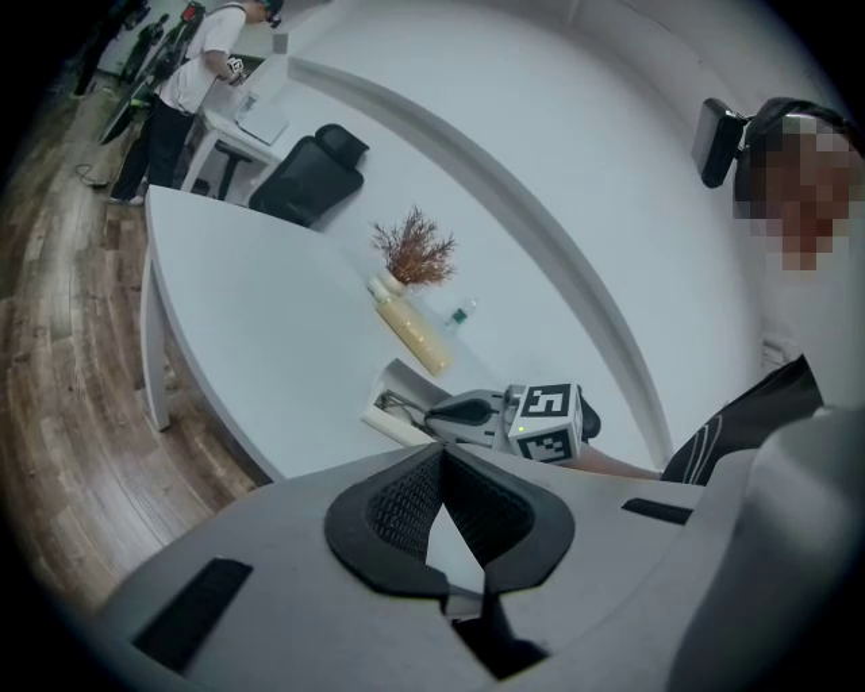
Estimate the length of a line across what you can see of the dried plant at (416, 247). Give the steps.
Real span ≈ 18.6 cm
Edge pixels: (401, 224), (439, 283)
Span in pixels = sqrt((439 - 401)^2 + (283 - 224)^2) = 70 px
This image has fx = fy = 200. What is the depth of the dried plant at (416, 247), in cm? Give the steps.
Depth = focal length * real span / span in pixels = 200 * 18.6 / 70 = 53.1 cm
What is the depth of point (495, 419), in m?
0.25
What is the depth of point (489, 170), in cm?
82.9
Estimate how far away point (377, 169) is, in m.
0.92
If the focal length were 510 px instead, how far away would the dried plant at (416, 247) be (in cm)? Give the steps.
Depth = focal length * real span / span in pixels = 510 * 18.6 / 70 = 135.5 cm
